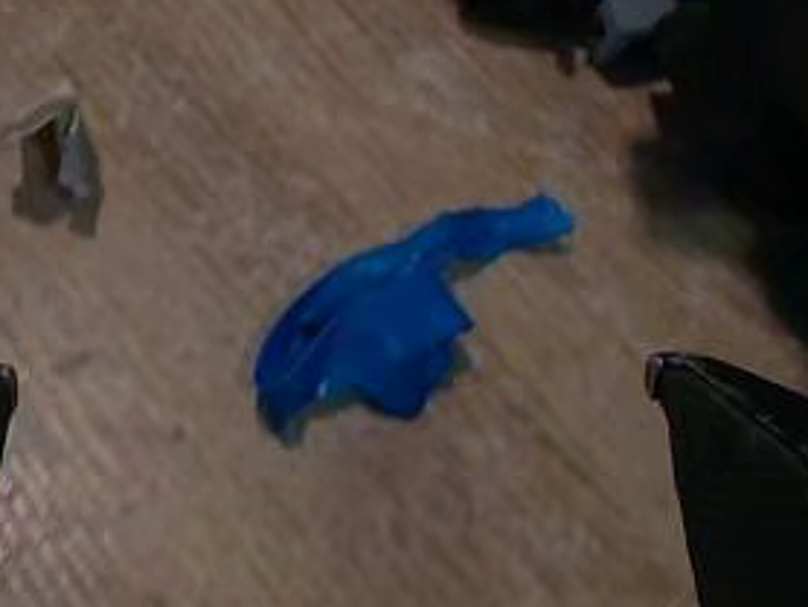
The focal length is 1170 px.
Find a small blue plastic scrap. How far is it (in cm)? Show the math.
Location: (376, 323)
Edge pixels: (354, 255), (455, 356)
Apparent size = √((455 − 354)² + (356 − 255)²) = 143 px
Physical size ≈ 2.0 cm
Depth = focal length × physical size ÷ apparent size = 1170 × 2.0 ÷ 143 = 16.4 cm
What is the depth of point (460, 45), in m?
0.204
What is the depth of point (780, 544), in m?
0.085
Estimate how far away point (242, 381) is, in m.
0.162
